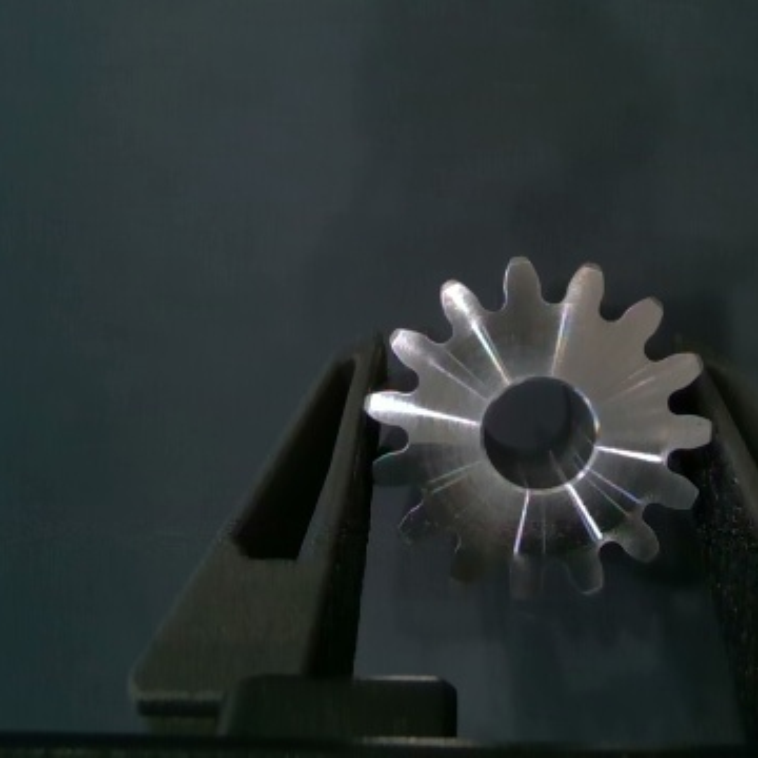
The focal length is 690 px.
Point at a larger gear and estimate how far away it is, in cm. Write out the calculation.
Pixel: (540, 504)
Edge pixels: (513, 259), (560, 561)
Apparent size = sqrt((560 - 513)**2 + (561 - 259)**2) = 306 px
Actual size ~ 4.3 cm
Distance = focal length * actual size / apparent size = 690 * 4.3 / 306 = 9.7 cm
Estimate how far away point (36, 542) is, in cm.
20.7
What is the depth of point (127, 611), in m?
0.205
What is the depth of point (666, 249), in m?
0.180
